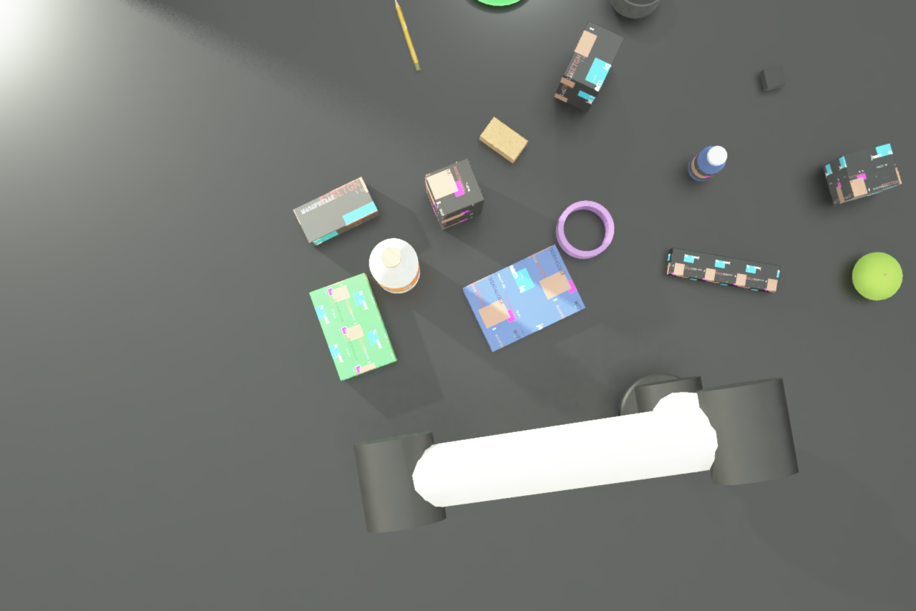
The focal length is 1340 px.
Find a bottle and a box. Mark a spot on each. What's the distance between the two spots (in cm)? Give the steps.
Bottle: at (707, 163), depth: about 217.5 cm
Box: at (503, 139), depth: about 225.5 cm
Difference in the image plane: about 33.2 cm
Depth difference = 225.5 - 217.5 = 8.0 cm
Distance = sqrt(difference in the image plane^2 + depth difference^2) = sqrt(33.2^2 + 8.0^2) = 34.2 cm
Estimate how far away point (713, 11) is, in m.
2.307
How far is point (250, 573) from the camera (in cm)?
225.5
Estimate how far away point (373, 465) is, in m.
1.750
